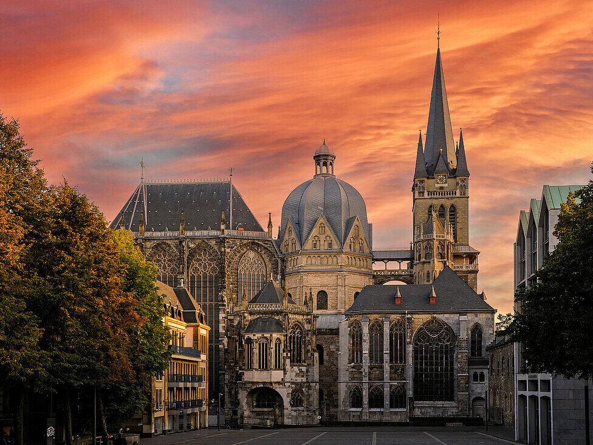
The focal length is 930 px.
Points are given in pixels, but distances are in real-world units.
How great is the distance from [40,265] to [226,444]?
1935 cm

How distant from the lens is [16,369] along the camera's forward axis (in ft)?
123

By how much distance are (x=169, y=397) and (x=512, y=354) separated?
96.3ft

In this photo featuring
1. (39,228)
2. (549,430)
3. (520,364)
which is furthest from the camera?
(520,364)

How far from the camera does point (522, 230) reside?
65271 millimetres

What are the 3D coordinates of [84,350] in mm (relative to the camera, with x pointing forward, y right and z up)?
(44455, -10143, -6126)

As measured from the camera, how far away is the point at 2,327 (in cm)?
3708

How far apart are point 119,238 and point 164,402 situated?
68.8 feet

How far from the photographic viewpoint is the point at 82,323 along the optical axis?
149 ft

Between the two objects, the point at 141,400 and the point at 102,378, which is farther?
the point at 141,400

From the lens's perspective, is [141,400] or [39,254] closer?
[39,254]

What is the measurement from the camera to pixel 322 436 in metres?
70.9

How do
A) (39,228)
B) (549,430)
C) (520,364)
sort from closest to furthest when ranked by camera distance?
(39,228)
(549,430)
(520,364)

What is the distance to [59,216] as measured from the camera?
4508cm

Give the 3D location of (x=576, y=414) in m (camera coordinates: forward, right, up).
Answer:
(51.36, 15.47, -10.60)

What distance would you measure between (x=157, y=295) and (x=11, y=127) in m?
23.1

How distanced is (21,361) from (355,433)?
146 ft

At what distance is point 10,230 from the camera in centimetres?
3817

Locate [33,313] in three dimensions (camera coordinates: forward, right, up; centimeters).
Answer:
(4267, -1211, -418)

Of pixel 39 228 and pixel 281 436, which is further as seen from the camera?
pixel 281 436

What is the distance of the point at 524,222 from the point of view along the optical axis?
210 feet

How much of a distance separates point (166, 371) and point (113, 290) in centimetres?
3181

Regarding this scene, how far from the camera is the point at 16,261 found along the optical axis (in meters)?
38.2
